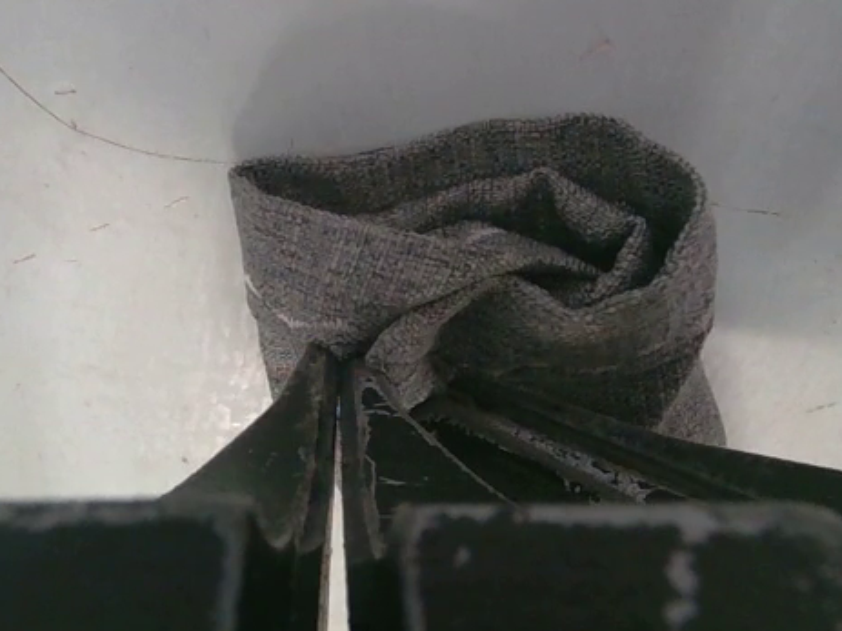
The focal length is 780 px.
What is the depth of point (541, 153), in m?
0.146
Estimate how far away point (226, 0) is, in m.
0.132
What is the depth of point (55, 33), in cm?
13.4
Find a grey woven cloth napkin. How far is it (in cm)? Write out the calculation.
Location: (490, 251)
Edges: (247, 296), (713, 276)
Apparent size = √((713 - 247)² + (296 - 276)²) = 466 px
Physical size ≈ 8.1 cm
Distance = focal length · physical size / apparent size = 780 · 8.1 / 466 = 13.6 cm
